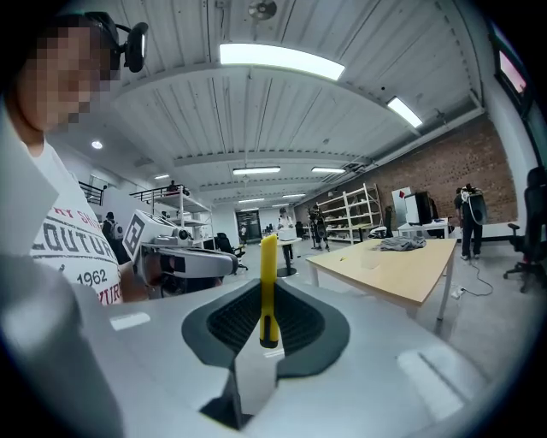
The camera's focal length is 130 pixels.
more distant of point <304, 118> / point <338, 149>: point <338, 149>
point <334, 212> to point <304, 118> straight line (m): 4.4
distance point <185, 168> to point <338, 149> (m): 4.3
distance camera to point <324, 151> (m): 3.3
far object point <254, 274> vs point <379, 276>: point <254, 274>
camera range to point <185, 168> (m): 3.1
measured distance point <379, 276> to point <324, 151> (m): 3.6
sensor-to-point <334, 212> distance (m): 5.5
